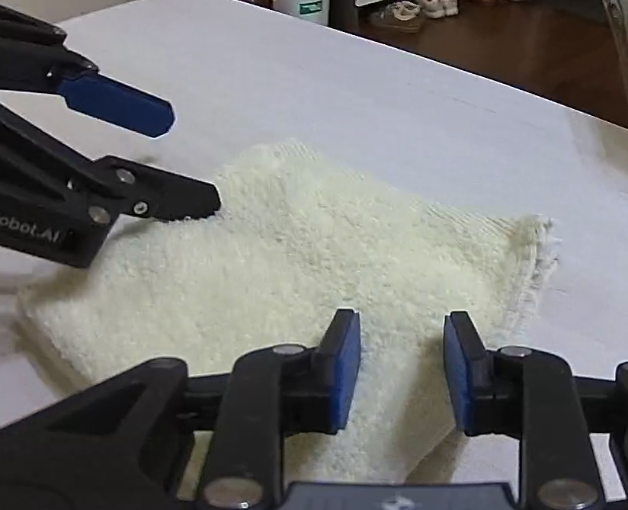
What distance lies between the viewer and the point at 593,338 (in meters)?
0.178

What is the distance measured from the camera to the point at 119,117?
9.53 inches

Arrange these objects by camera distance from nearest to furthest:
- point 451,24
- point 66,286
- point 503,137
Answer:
1. point 66,286
2. point 503,137
3. point 451,24

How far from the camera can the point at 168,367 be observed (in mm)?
93

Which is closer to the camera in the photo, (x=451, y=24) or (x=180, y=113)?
(x=180, y=113)

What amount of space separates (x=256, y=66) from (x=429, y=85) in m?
0.116

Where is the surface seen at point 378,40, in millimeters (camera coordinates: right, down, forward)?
(243, -852, 2125)

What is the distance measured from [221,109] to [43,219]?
186mm

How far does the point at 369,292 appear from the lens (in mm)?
178

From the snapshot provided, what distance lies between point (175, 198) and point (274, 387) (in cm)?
12.8

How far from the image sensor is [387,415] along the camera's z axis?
0.459ft

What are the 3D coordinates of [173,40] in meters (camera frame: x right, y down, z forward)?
(-0.115, -0.164, 0.412)

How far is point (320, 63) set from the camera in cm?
36.8

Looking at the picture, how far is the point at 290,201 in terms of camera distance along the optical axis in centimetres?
21.4

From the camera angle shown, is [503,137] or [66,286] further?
[503,137]

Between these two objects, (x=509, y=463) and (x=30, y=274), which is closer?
(x=509, y=463)

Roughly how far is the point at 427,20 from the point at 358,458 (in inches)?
97.78

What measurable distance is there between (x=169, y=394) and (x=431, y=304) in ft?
0.336

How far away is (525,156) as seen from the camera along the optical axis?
27.2 cm

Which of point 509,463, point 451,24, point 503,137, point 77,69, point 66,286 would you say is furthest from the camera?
point 451,24

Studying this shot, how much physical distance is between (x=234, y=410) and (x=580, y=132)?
283 millimetres

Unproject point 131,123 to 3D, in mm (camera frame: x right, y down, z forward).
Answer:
(-86, -58, 248)

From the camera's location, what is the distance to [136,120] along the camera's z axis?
248 mm
